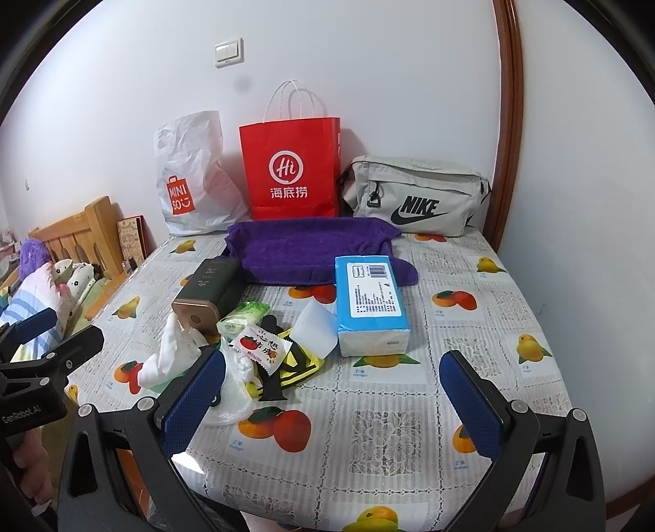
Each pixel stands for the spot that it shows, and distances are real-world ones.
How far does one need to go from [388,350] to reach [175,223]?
64.6 cm

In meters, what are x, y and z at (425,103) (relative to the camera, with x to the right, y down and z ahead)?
(0.250, -0.472, 0.527)

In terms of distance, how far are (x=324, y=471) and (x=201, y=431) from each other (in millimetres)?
147

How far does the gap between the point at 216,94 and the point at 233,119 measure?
0.109 m

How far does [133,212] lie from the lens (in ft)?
2.515

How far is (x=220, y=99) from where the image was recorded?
544 mm

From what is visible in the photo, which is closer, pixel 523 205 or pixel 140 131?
pixel 523 205

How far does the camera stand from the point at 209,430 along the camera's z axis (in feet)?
0.745

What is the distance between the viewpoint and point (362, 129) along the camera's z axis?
593mm

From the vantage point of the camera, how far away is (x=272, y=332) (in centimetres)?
32.6

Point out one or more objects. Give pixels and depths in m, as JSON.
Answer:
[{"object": "blue tissue pack", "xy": [371, 303], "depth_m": 0.320}, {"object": "purple towel", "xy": [303, 252], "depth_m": 0.527}, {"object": "white sock", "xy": [172, 354], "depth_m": 0.265}, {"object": "green wipes pack", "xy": [242, 317], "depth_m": 0.330}, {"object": "tomato snack packet", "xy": [262, 346], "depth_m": 0.288}]

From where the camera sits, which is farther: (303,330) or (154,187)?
(154,187)

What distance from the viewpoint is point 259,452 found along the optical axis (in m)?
0.213

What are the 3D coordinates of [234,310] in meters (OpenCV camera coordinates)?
(-0.146, 0.049, 0.354)

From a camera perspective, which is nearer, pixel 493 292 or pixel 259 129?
pixel 493 292

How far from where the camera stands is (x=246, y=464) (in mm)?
200

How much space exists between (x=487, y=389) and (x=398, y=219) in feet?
1.778

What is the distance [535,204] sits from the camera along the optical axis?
18.94 inches
